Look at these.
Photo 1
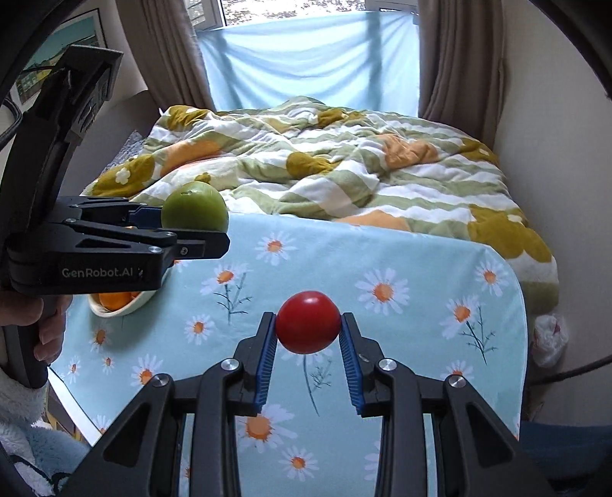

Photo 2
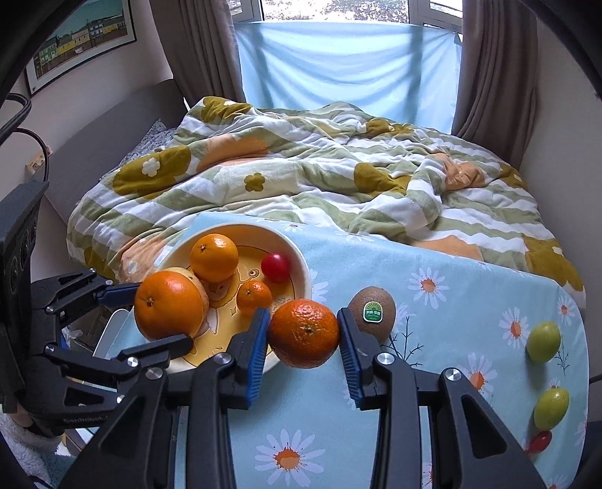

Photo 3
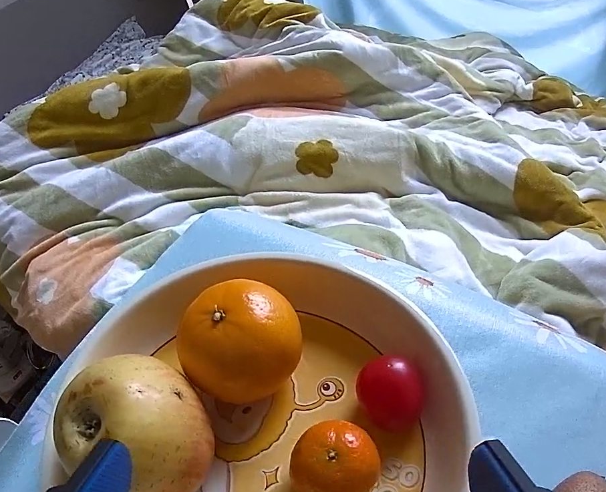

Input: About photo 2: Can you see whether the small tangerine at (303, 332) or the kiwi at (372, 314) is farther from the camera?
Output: Between the small tangerine at (303, 332) and the kiwi at (372, 314), the one lying at greater depth is the kiwi.
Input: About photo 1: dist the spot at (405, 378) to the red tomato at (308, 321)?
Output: The spot at (405, 378) and the red tomato at (308, 321) are 5.4 centimeters apart.
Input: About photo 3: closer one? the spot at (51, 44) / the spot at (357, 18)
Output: Of the spot at (51, 44) and the spot at (357, 18), the one in front from the camera's view is the spot at (51, 44).
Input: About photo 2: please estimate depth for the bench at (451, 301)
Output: The depth of the bench at (451, 301) is 22.9 centimeters.
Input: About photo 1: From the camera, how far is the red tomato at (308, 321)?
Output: From where the picture was taken, the red tomato at (308, 321) is about 10.6 centimeters away.
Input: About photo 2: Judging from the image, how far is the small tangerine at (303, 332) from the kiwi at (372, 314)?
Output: As the crow flies, the small tangerine at (303, 332) to the kiwi at (372, 314) is 11.7 centimeters.
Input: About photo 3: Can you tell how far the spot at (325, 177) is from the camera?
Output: The spot at (325, 177) has a depth from the camera of 60.9 centimeters.
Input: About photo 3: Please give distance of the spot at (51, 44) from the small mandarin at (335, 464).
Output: Straight-line distance, the spot at (51, 44) to the small mandarin at (335, 464): 128.5 centimeters.
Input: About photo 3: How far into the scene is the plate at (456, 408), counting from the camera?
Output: The distance from the camera to the plate at (456, 408) is 15.4 centimeters.
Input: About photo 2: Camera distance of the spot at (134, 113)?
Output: The picture puts the spot at (134, 113) at a depth of 85.2 centimeters.
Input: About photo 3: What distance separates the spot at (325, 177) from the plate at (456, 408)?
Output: distance from the spot at (325, 177) to the plate at (456, 408) is roughly 48.6 centimeters
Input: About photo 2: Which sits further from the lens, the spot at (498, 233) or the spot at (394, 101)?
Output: Of the spot at (394, 101) and the spot at (498, 233), the one farther from the camera is the spot at (394, 101).
